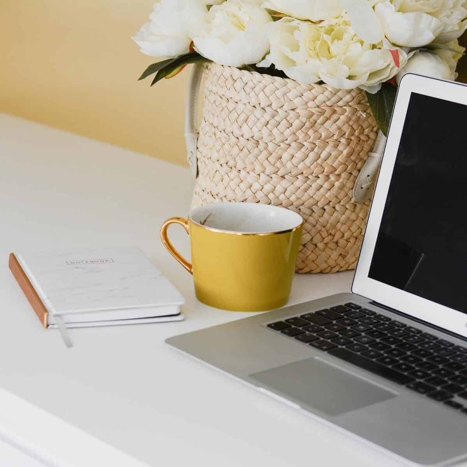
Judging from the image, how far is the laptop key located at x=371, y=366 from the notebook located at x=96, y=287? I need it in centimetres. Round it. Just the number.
25
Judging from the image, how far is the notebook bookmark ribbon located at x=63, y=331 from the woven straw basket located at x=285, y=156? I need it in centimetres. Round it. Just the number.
26
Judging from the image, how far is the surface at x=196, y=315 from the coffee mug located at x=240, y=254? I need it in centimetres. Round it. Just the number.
7
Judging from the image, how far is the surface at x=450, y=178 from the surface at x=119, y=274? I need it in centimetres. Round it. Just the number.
30
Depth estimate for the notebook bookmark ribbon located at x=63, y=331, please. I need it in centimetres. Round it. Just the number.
95
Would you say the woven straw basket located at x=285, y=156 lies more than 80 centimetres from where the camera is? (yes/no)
yes
